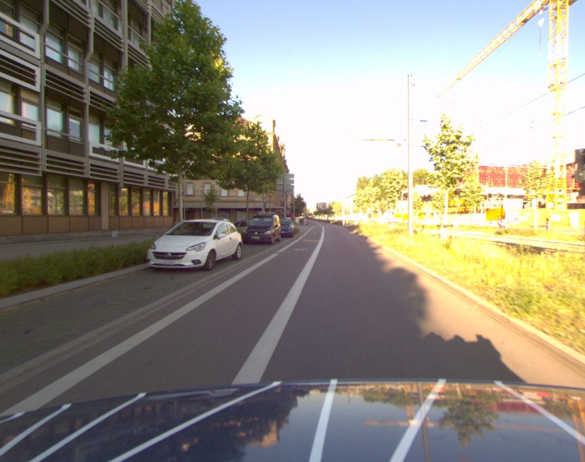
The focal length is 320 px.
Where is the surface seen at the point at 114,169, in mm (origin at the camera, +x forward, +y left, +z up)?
(20926, 10486, 3779)

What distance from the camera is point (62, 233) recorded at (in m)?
19.0

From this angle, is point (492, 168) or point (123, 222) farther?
point (492, 168)

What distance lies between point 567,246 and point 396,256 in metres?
11.2

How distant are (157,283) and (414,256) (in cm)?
827

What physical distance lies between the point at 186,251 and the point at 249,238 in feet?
31.3

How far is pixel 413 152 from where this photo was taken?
17891 mm

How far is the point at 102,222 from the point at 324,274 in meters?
17.7

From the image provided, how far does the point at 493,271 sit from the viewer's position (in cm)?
798

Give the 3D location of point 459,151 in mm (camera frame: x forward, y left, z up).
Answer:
(12148, -6919, 3234)

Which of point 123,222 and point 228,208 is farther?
point 228,208

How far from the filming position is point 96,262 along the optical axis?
8888 mm

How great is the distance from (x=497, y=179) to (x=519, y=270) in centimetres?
6217

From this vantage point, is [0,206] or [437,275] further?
[0,206]

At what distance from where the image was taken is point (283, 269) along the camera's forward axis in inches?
408

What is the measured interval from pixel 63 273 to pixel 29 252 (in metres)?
8.35

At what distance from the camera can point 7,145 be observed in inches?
593

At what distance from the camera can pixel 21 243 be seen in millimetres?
16946

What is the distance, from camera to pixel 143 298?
283 inches

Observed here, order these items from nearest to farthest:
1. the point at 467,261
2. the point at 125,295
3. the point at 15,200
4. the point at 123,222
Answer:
the point at 125,295 < the point at 467,261 < the point at 15,200 < the point at 123,222

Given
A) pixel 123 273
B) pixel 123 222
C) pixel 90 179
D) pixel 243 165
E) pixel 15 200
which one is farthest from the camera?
pixel 243 165

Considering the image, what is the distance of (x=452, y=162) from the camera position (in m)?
12.3

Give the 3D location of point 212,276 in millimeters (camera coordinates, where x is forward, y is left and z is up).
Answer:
(9427, 2132, -1281)
